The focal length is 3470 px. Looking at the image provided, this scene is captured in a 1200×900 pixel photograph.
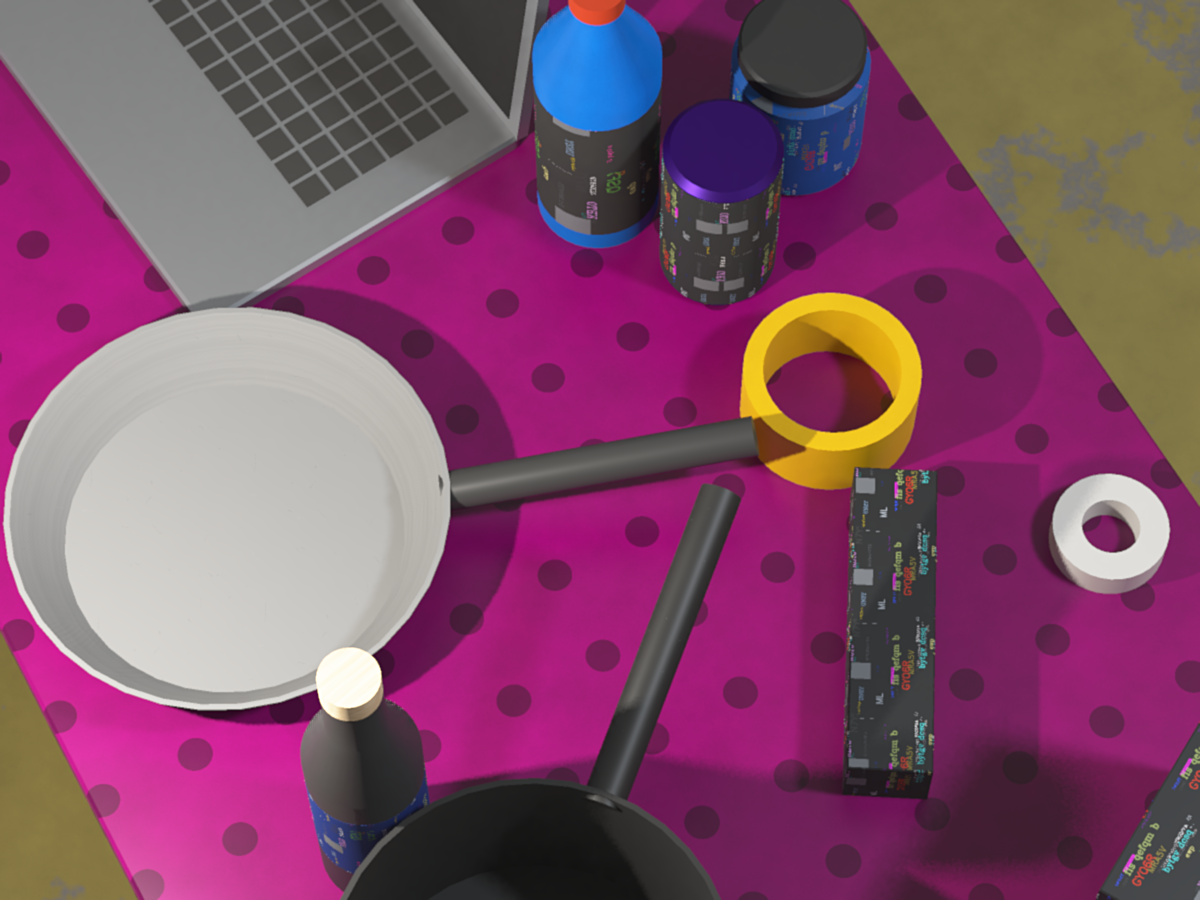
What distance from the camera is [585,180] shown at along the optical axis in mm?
1921

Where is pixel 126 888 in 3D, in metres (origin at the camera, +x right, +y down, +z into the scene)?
(-0.363, 0.336, 2.663)

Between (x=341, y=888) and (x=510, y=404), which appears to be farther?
(x=510, y=404)

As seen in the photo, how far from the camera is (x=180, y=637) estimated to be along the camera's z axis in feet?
6.15

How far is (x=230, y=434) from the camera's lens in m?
1.93

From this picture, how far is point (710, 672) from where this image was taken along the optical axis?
6.135 ft

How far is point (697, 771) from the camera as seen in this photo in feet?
6.05

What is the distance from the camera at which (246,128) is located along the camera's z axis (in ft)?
6.59

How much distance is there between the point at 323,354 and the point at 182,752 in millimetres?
236

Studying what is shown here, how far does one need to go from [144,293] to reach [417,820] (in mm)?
413

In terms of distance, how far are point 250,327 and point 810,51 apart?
13.60 inches

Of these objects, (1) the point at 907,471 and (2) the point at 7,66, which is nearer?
(1) the point at 907,471

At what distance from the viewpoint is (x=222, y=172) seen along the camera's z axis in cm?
199.7

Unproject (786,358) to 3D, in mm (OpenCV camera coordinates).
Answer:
(105, -51, 1949)

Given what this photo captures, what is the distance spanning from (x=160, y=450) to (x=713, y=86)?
392 mm

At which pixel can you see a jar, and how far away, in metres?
(806, 84), 1.910 metres

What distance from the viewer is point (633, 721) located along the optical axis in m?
1.73
